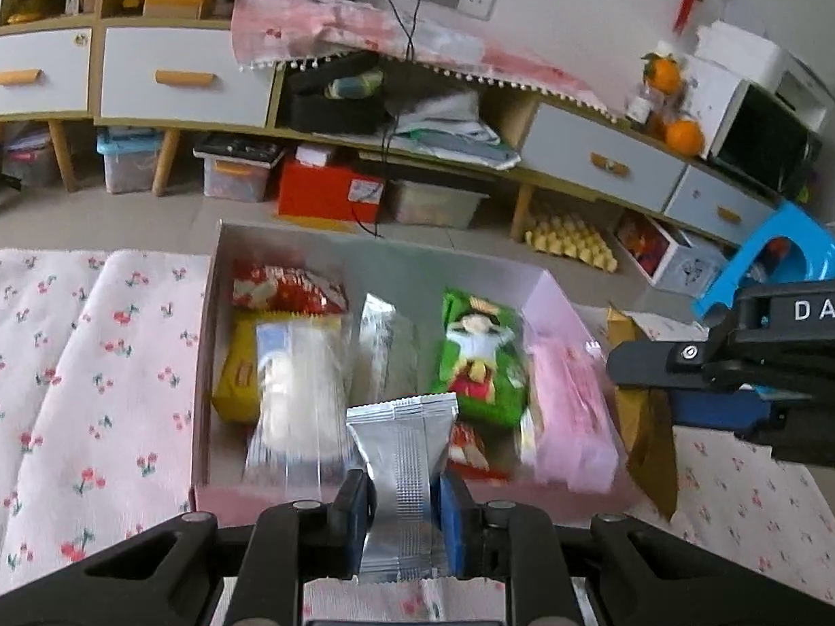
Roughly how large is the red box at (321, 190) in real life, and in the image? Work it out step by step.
True span ≈ 22.2 cm
Edge pixels: (278, 185), (380, 198)
Span in the image = √((380 − 278)² + (198 − 185)²) = 103 px
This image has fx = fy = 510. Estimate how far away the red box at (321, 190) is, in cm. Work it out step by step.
Distance = focal length × true span ÷ span in the image = 510 × 22.2 ÷ 103 = 109.9 cm
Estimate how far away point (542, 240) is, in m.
1.245
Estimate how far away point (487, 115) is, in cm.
114.8
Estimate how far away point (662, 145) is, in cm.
105.7
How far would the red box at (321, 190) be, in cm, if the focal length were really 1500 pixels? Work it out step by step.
Distance = focal length × true span ÷ span in the image = 1500 × 22.2 ÷ 103 = 323.3 cm
